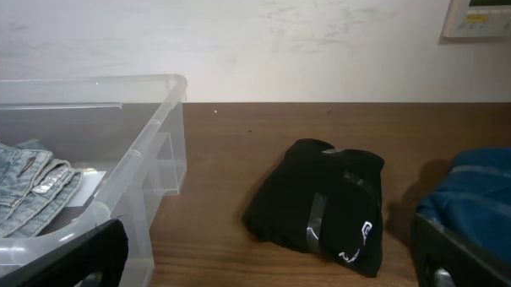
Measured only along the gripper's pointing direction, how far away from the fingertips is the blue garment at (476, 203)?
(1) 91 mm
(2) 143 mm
2
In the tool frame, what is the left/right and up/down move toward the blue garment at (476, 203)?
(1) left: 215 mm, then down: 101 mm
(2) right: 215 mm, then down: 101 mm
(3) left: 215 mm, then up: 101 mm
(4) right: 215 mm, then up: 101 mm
2
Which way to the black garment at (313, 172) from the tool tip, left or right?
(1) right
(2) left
1
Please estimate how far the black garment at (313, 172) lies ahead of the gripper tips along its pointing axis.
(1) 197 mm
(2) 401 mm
1
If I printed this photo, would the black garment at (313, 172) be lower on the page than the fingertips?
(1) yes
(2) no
2
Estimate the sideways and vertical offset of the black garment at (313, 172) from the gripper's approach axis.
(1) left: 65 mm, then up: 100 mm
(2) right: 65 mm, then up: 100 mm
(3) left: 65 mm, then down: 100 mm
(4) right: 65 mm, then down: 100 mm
4
